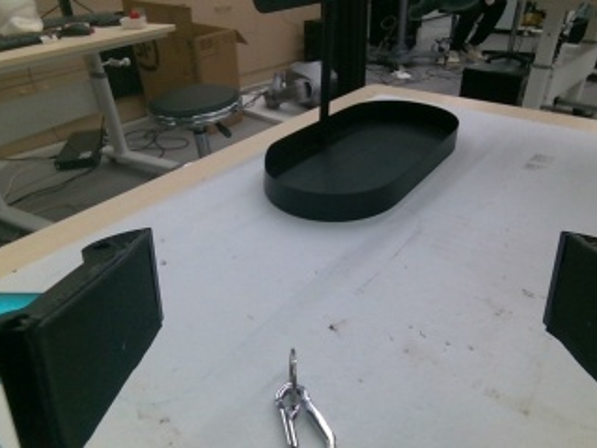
Q1. Please verify whether the lens is less than 100 millimeters from the metal clip at pixel column 316, row 417. Write 1 for yes and 0 for no.
A1. 0

Q2. What is the depth value of point column 286, row 294 in mm?
A2. 300 millimeters

Q3. Depth to point column 21, row 185, please. Measure in mm.
A3. 1954 millimeters

Q4. Depth to point column 228, row 312, please. Measure in mm.
A4. 288 millimeters

Q5. What's the distance to point column 142, row 178 from the camera position in mm?
A5. 1950 millimeters

Q6. Compute the norm of the vector from the metal clip at pixel column 316, row 417 to point column 21, row 185. Measure in mm.
A6. 2203 millimeters

